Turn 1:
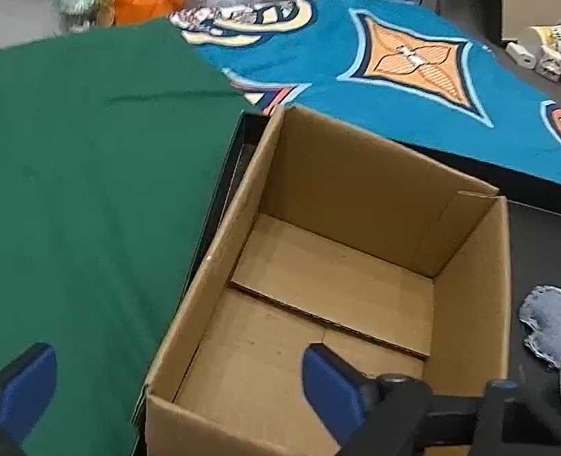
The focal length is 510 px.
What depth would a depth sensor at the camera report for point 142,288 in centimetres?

Roughly 32 cm.

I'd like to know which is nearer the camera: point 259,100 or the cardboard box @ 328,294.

The cardboard box @ 328,294.

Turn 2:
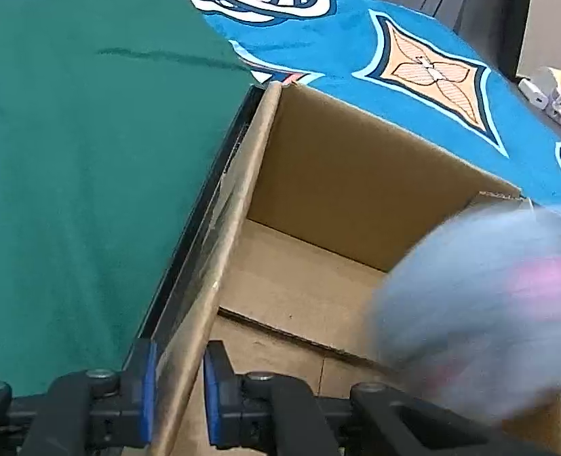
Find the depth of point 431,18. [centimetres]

Roughly 66 cm.

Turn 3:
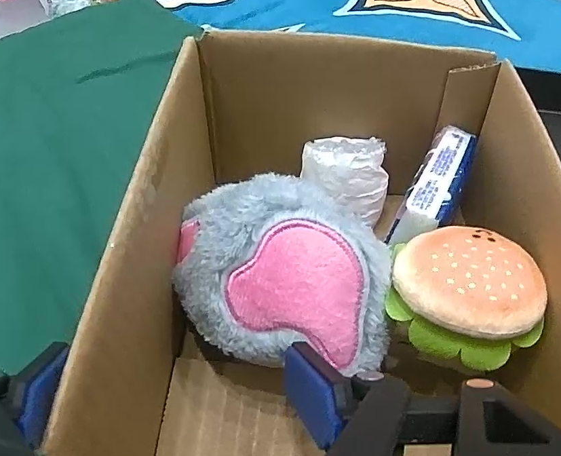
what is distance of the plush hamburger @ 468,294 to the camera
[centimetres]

Roughly 15 cm.

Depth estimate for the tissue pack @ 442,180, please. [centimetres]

Roughly 21 cm.

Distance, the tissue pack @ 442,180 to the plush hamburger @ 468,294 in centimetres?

Roughly 7 cm.

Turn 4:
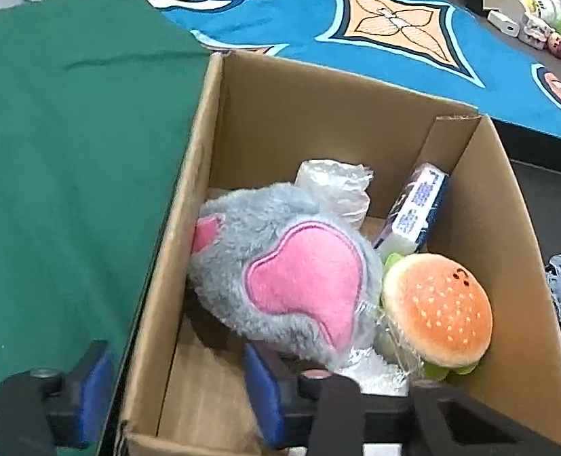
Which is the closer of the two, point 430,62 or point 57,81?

Point 57,81.

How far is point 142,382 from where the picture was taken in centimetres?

Roughly 12 cm.

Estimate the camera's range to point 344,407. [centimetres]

Roughly 9 cm.

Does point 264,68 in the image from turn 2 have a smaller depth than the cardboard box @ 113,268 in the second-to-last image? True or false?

False.

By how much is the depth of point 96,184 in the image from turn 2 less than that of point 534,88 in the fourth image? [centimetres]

20 cm.

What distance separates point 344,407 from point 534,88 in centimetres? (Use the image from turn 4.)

Roughly 52 cm.

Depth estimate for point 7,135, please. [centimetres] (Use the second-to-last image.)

Roughly 35 cm.

